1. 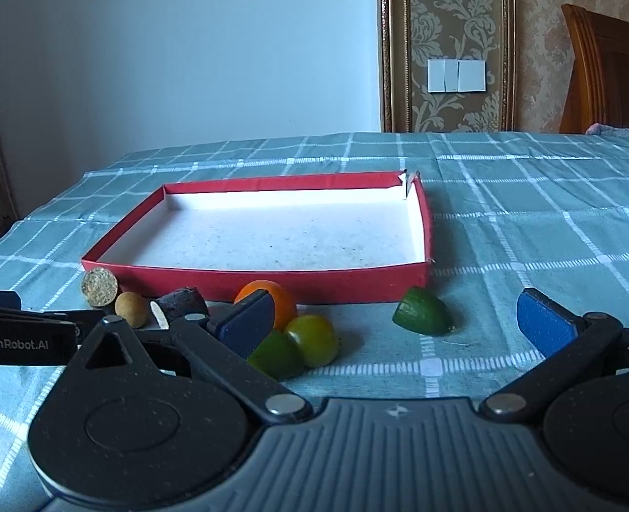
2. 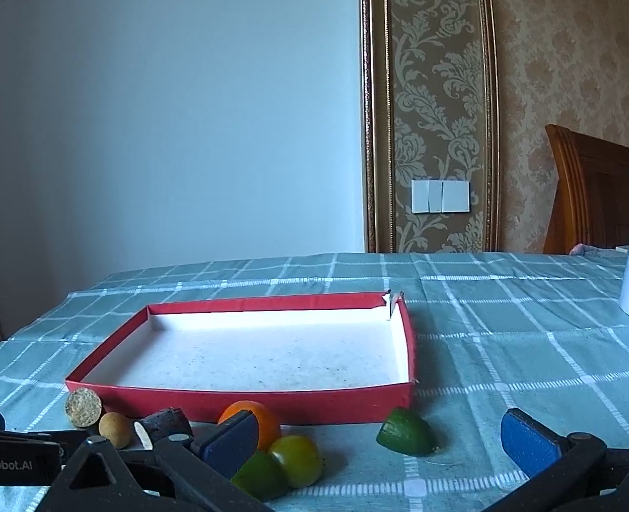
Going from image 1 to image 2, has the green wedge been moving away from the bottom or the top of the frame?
the top
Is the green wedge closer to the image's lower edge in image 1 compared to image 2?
no
